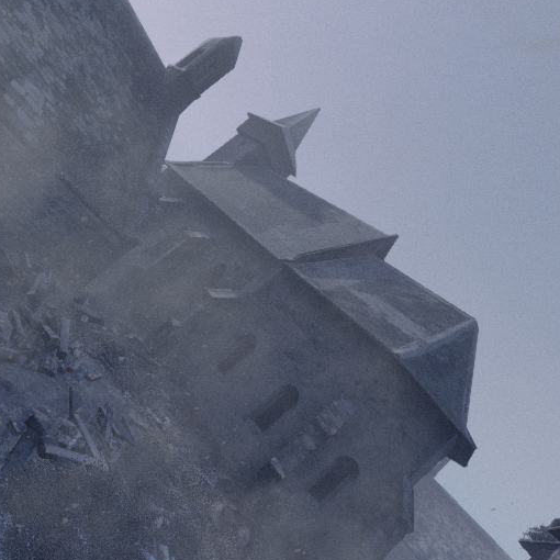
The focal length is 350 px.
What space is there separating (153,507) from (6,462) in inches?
138

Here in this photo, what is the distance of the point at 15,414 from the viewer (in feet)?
18.8

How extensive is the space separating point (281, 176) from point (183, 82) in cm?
1064

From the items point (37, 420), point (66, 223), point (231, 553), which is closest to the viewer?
point (37, 420)

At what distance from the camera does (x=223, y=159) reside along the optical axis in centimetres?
2686

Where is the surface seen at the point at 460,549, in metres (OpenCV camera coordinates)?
(15.89, 23.86, 30.78)

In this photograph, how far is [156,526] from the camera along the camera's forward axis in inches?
251

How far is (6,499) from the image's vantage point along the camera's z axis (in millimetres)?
4376

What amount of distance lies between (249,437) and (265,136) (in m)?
21.6

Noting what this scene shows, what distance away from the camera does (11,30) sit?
963 cm

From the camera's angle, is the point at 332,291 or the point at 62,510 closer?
the point at 62,510

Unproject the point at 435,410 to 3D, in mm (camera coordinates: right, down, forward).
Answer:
(5207, 4421, 12007)

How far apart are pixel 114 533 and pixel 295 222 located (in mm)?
16232

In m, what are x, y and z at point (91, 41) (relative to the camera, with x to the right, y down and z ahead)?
(-6.65, -8.36, 12.47)

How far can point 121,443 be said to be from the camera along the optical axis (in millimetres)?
7766

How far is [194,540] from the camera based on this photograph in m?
7.03

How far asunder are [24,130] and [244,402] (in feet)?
35.8

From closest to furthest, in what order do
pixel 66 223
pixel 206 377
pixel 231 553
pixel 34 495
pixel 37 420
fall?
pixel 34 495
pixel 37 420
pixel 231 553
pixel 66 223
pixel 206 377

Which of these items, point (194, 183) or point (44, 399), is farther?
point (194, 183)

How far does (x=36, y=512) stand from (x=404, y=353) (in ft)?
35.2

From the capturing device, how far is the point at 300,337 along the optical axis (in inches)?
534

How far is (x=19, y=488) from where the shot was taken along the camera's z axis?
14.7 ft

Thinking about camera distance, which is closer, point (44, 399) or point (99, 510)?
point (99, 510)
